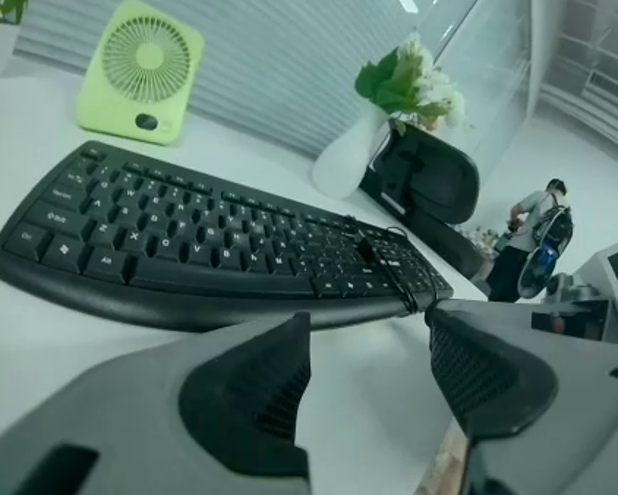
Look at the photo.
- What depth would a depth sensor at the camera report for point (558, 160)? Give it in cm.
= 142.1
- I need the depth offset of point (403, 27) relative to point (431, 104), please. Give it in cm.
= 15.3
- does the camera sit more than 10 centimeters from the keyboard at (213, 246)
= yep
- What distance separates point (284, 289) from the camera? Give it in cm.
= 15.2
- The keyboard at (213, 246) from point (284, 289), distance? Give it in cm.
= 5.3
- How far off is point (363, 54) from whoever took this picture? Give it in cm.
= 46.6
